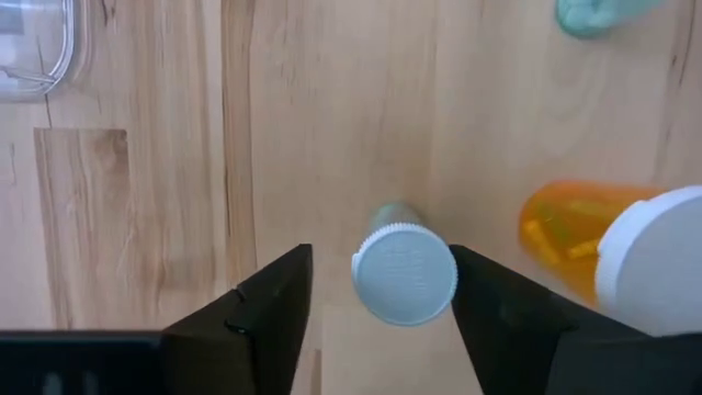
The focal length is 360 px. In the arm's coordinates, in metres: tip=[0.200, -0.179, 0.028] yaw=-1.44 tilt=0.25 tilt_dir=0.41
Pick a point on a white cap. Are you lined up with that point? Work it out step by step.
White cap: pixel (404, 274)
Where the gripper would land: (386, 262)
Offset right in the picture ≈ 0.004 m
Offset up in the picture ≈ 0.005 m (measured in the arm's xy plane; from this camera angle, the point appears below the landing spot)
Picture right, in the arm's axes = (cos(yaw), sin(yaw)) = (cos(-1.44), sin(-1.44)) = (0.130, -0.991)
Picture up, in the arm's axes = (-sin(yaw), cos(yaw)) = (0.991, 0.130)
Move = offset right × picture right + offset up × picture up = 0.004 × (0.130, -0.991) + 0.005 × (0.991, 0.130) = (0.005, -0.003) m
Goal = tip + move = (0.200, -0.179) + (0.005, -0.003) = (0.205, -0.182) m
Length of the move = √(0.005² + (-0.003)²) = 0.006 m
Lined up (within 0.02 m)? 0.006 < 0.02, so yes
